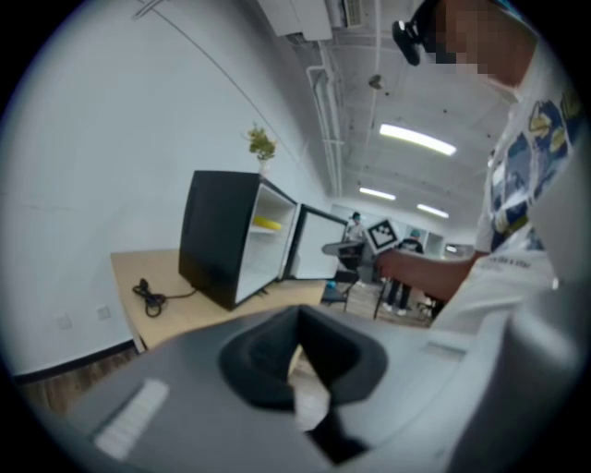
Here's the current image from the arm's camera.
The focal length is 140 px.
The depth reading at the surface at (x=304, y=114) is 2.0 m.
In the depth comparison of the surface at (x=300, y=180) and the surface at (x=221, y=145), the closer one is the surface at (x=221, y=145).
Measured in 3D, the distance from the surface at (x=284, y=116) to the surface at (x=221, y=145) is 1.2 m.
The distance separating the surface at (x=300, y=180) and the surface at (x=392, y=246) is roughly 2.6 m.
